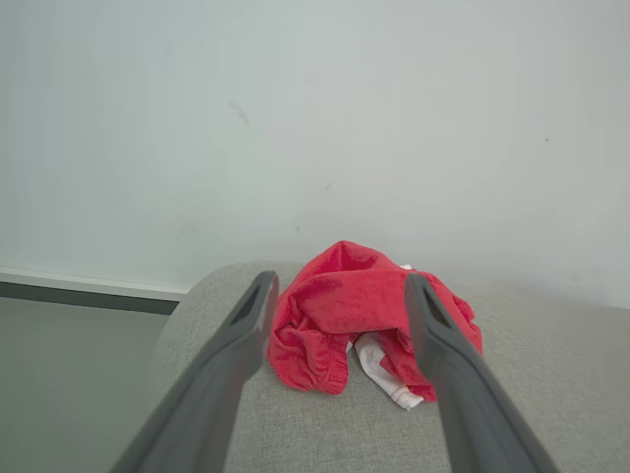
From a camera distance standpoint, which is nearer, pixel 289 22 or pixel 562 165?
pixel 289 22

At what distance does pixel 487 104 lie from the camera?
520mm

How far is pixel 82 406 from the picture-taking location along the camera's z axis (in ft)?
1.651

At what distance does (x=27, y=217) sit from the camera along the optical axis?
56.2 cm

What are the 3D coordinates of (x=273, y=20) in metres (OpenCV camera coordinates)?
(-0.055, -0.288, 0.448)

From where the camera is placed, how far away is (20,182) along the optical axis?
1.741 feet

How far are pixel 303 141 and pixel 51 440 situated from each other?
58.1 centimetres

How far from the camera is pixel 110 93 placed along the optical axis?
480 millimetres

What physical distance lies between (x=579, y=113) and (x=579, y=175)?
133 mm

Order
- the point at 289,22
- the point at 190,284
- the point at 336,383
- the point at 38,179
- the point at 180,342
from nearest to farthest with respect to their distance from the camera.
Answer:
the point at 336,383
the point at 180,342
the point at 289,22
the point at 38,179
the point at 190,284

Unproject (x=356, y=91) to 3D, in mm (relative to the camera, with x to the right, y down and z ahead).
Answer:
(64, -221, 501)

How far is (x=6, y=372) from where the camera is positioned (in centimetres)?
52.0

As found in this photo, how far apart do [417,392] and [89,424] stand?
525 mm

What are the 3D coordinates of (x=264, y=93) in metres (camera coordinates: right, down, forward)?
(-0.073, -0.210, 0.494)

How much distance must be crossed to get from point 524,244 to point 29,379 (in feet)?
3.206

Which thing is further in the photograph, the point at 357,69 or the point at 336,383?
the point at 357,69

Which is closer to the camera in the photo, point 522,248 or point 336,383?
point 336,383

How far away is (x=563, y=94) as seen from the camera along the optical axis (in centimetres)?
51.7

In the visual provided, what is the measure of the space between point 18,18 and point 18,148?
0.178 meters

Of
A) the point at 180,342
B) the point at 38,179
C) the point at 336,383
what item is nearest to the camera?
the point at 336,383

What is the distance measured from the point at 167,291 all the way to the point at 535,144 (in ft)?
2.491

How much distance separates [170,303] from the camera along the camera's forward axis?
0.666 metres

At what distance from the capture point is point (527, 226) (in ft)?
2.157
